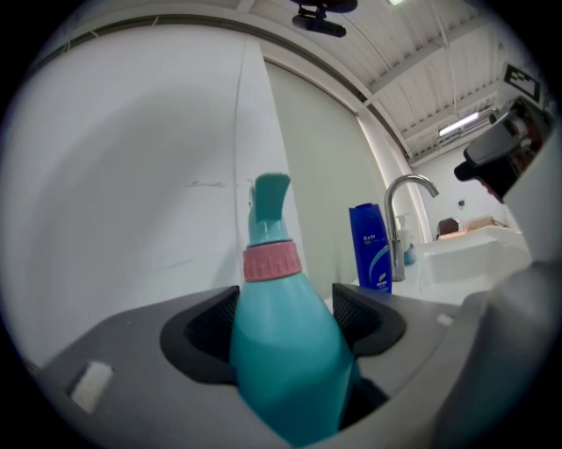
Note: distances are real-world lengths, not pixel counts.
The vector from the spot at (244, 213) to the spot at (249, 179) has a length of 5.4 cm.
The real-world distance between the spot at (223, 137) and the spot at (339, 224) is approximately 45.6 cm.
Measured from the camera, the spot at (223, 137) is 18.1 cm away.
